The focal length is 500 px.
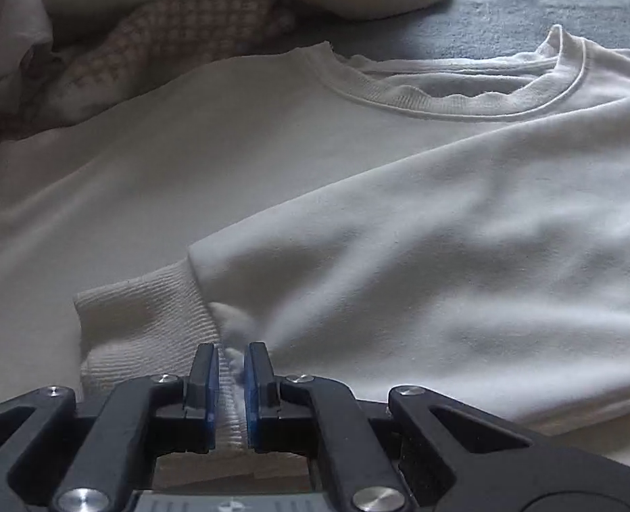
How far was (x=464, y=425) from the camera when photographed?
7.7cm

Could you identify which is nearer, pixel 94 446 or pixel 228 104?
pixel 94 446

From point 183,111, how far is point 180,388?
0.212 metres

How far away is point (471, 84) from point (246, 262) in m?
0.175

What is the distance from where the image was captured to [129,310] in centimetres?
17.7

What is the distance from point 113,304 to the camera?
0.180 meters

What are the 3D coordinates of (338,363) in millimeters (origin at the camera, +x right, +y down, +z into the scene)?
(8, 36, 166)

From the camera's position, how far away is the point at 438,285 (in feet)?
0.588

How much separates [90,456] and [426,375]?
0.118 metres

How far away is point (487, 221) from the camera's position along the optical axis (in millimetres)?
195

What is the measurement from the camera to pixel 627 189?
208 millimetres

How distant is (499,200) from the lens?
8.01 inches

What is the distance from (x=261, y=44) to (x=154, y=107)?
0.119 meters

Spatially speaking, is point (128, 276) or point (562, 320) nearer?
point (562, 320)

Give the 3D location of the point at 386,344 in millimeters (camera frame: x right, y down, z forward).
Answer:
(25, 30, 168)

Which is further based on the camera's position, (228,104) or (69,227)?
(228,104)

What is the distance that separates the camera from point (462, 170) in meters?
0.213

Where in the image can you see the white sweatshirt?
(303, 191)
